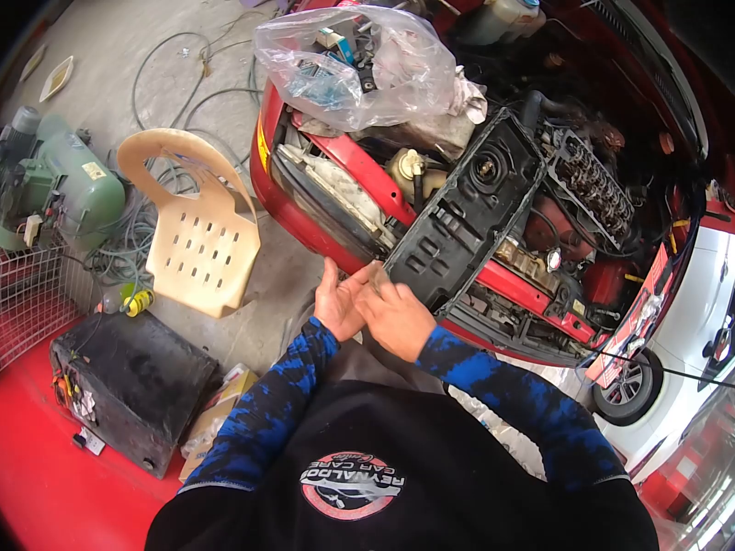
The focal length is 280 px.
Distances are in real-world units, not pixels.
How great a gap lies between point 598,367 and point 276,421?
942mm

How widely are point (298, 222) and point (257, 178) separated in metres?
0.15

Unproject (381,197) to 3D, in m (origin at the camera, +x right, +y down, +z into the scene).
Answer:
(0.024, -0.141, 0.494)

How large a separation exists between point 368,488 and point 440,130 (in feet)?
1.68

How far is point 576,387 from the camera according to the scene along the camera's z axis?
5.868ft

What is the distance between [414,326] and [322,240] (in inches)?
13.20

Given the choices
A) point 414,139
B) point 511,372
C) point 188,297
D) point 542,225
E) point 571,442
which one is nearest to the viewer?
point 571,442

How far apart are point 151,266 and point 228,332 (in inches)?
21.87

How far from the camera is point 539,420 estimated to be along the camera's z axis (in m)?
0.28

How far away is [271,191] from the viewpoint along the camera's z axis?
0.60 m

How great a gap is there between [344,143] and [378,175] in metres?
0.09

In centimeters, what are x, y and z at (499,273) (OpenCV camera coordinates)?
(28.2, -0.8, 56.0)

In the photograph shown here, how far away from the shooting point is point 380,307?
1.340 feet

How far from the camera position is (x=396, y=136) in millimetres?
501

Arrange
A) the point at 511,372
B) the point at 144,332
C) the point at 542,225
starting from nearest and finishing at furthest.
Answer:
the point at 511,372 → the point at 542,225 → the point at 144,332

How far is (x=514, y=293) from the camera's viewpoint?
573 millimetres

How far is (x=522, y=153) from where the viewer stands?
18.35 inches

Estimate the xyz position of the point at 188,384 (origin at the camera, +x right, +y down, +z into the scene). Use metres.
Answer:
(-0.727, 0.422, 0.907)

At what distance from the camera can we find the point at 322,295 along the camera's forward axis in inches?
17.48

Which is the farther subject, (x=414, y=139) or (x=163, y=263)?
(x=163, y=263)

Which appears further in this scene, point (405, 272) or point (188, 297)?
point (188, 297)

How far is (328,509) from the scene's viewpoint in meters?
0.15

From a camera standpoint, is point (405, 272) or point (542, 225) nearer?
point (405, 272)
